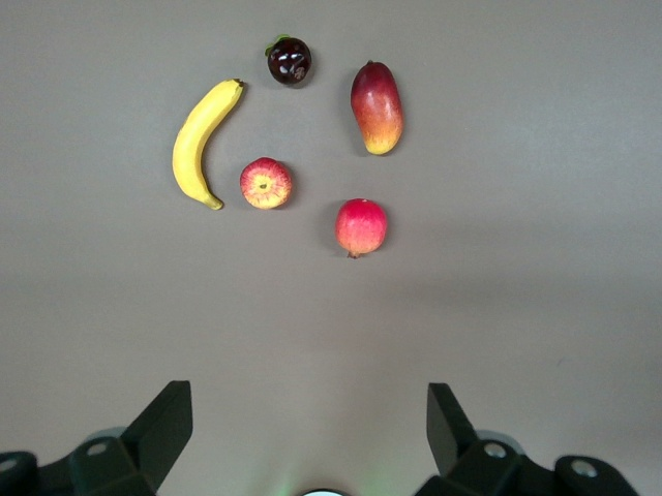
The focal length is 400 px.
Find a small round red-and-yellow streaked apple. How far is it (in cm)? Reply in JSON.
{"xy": [265, 181], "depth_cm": 55.6}
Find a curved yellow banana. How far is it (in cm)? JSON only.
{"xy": [212, 109], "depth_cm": 56.5}
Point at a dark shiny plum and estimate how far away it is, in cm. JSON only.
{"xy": [288, 56], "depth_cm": 53.6}
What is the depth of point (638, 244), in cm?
60.9
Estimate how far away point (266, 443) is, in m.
0.705
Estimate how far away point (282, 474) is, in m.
0.717
